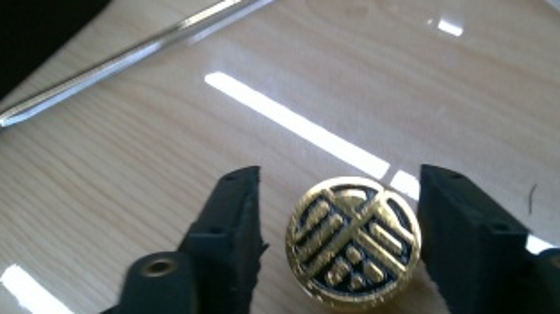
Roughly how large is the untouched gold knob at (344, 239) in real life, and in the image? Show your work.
Physical size ≈ 2.9 cm
Opposite edges: (293, 213), (412, 273)
Size in the image = sqrt((412 - 293)^2 + (273 - 213)^2) = 133 px
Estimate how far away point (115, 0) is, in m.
0.188
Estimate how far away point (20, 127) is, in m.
0.160
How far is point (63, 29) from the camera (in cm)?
17.4
